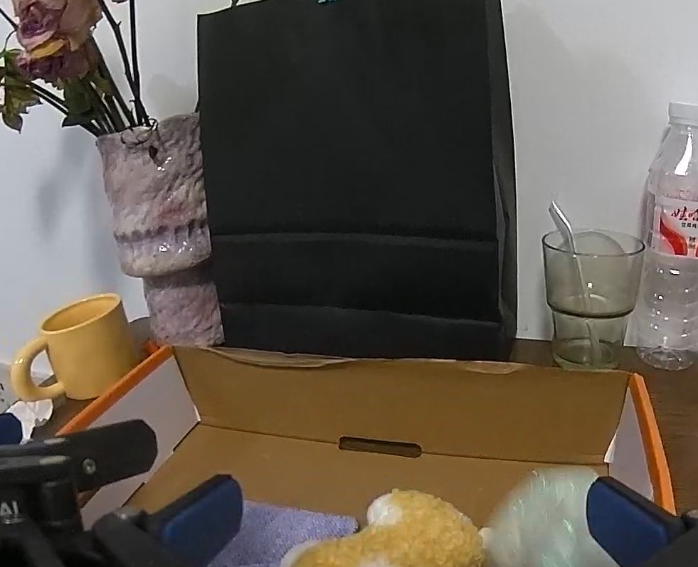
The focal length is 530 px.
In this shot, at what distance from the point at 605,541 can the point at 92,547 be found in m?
0.116

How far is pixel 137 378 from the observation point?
0.351 m

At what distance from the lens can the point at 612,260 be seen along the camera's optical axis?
1.198 ft

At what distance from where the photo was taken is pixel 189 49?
542 millimetres

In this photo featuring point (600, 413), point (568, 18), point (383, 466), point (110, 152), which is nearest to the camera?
point (600, 413)

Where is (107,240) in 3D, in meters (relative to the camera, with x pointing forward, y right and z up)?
(0.701, -0.346, 0.070)

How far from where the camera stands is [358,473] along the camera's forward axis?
330 millimetres

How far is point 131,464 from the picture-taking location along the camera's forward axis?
15.8cm

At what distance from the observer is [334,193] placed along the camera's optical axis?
40.5 cm

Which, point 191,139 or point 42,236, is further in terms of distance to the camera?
point 42,236

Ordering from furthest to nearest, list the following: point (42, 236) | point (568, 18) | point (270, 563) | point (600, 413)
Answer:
point (42, 236) → point (568, 18) → point (600, 413) → point (270, 563)

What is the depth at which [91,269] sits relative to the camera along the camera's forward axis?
738 millimetres

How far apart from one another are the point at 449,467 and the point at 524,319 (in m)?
0.209

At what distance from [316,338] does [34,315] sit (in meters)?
0.693

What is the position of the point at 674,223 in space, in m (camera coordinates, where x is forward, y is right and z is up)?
(0.352, 0.247, 0.054)

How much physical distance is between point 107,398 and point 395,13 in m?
0.326

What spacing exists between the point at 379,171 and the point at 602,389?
0.710 ft

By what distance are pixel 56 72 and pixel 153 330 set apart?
294mm

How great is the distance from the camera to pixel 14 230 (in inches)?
31.66

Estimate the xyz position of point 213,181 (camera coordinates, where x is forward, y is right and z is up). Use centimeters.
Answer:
(44.7, -11.8, 9.0)

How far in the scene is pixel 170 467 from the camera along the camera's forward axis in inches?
14.08

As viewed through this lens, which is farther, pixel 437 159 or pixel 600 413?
pixel 437 159

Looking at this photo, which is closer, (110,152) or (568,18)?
(568,18)
